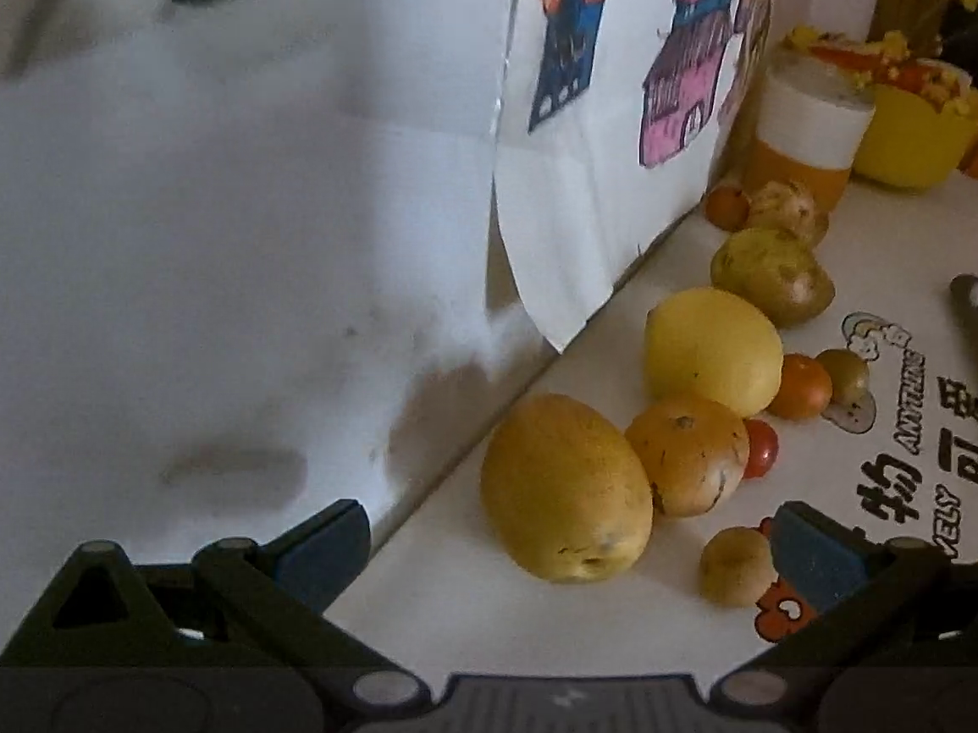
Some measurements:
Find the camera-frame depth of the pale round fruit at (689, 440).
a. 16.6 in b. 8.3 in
b.

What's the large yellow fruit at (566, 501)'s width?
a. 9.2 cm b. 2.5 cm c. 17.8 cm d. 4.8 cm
d.

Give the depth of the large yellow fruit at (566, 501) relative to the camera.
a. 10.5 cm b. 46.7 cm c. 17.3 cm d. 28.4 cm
c.

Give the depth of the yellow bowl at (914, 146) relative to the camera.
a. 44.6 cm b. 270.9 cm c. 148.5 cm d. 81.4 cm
a.

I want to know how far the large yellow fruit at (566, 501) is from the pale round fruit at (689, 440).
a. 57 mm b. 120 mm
a.

